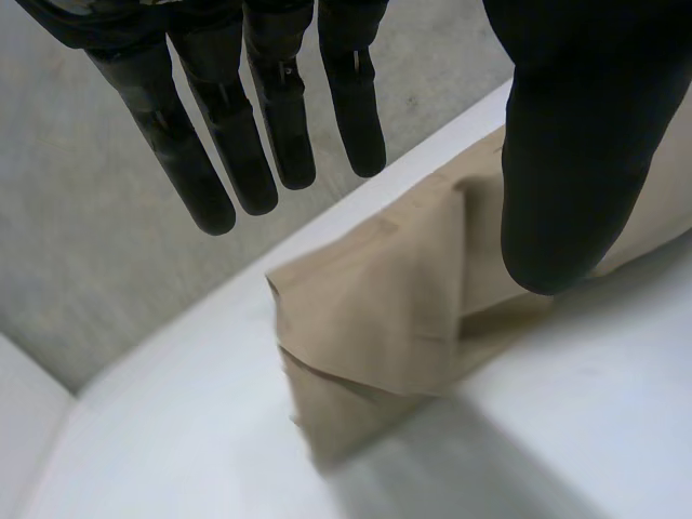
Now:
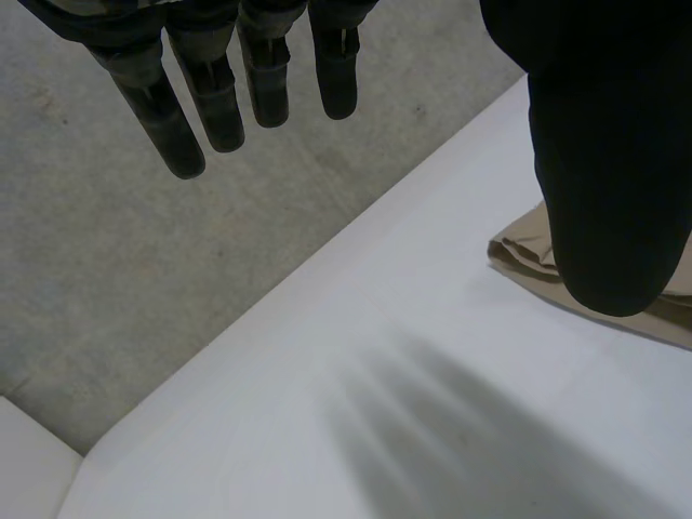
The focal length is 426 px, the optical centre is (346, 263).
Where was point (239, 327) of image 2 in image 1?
[227, 290]
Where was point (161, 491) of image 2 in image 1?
[154, 424]
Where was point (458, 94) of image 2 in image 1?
[450, 89]
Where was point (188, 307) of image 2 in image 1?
[181, 269]
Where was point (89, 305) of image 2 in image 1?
[88, 259]
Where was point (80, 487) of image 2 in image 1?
[76, 421]
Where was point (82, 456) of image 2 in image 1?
[73, 393]
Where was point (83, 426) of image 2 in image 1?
[75, 367]
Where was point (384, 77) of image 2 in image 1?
[381, 67]
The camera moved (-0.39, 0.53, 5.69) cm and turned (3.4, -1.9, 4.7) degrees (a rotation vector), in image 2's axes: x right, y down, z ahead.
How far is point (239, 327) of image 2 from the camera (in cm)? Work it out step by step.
Same point in image 1: (227, 290)
Lens distortion: small
With the camera's turn undone = (227, 290) rotated by (-3.4, 1.9, -4.7) degrees = (245, 324)
Shift in x = 245 - 239 = 6 px, too small to triangulate
Depth ≈ 65.0 cm
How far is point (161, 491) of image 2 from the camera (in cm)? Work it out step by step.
Same point in image 1: (154, 424)
Lens distortion: small
With the camera's turn undone = (154, 424) rotated by (-3.4, 1.9, -4.7) degrees = (181, 466)
Shift in y = 466 - 491 = -25 px
Pixels from centre = 466 - 263 = 203 px
Depth = (focal length · move down - pixels from centre · move ahead) / shift = (426 · 0.53 - 203 · 5.69) / (-25) = (225.78 - 1155.07) / (-25) = -929.29 / (-25) = 37.2 cm
